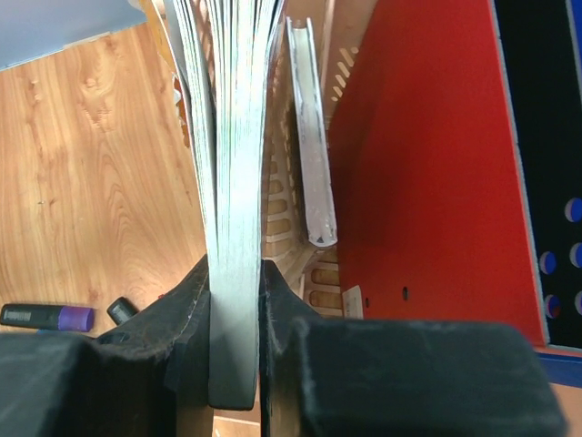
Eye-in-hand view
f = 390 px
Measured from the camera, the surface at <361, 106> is 0.326 meters away.
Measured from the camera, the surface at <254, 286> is 0.102 meters away.
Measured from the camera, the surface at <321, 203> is 0.219 meters away.
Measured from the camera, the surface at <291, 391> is 0.036 meters away.
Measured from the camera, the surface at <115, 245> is 0.436 meters away.
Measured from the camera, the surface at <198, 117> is 0.101 meters away.
